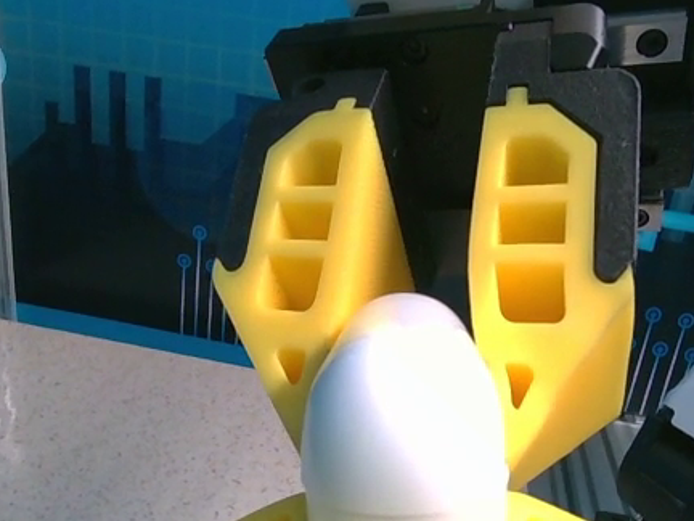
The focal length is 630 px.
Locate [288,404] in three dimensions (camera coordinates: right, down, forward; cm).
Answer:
(-0.9, 2.3, 9.9)

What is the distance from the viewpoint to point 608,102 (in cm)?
10.5

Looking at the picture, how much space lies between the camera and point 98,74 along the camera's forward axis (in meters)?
0.75

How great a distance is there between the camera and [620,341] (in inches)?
3.67

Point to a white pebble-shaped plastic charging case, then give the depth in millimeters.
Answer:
(405, 467), 55 millimeters

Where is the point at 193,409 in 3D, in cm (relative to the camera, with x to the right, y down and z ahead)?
(-15.2, 14.8, 62.8)

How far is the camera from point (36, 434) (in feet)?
1.85

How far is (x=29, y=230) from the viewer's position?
2.707 feet

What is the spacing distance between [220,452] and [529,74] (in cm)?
51.7

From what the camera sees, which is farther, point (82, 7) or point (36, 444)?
point (82, 7)

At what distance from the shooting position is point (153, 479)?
0.52m

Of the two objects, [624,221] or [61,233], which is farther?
[61,233]

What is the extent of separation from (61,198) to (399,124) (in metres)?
0.75

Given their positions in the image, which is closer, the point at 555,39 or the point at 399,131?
the point at 555,39

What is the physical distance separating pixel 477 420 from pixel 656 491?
1.252 feet

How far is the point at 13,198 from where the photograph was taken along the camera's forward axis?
81.8 cm

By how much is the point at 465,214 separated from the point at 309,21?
1.911 ft

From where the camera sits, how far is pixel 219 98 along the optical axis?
727mm
